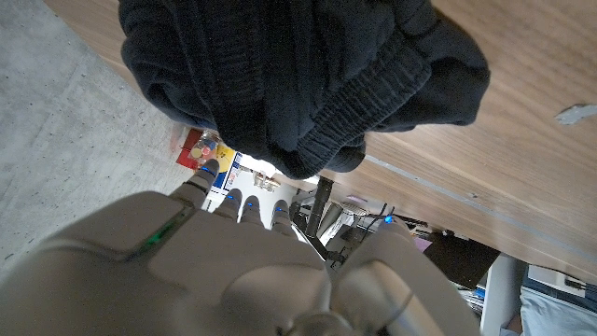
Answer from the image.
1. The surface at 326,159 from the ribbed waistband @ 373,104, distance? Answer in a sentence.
The surface at 326,159 and the ribbed waistband @ 373,104 sit about 5.4 centimetres from each other.
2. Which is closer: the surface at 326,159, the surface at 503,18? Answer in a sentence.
When the surface at 326,159 and the surface at 503,18 are compared by distance to the camera, the closer is the surface at 503,18.
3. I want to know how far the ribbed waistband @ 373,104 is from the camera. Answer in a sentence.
From the look of it, the ribbed waistband @ 373,104 is 12.8 centimetres from the camera.
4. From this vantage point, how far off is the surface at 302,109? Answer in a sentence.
The camera is separated from the surface at 302,109 by 13.1 centimetres.
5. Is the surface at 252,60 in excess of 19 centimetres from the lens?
no
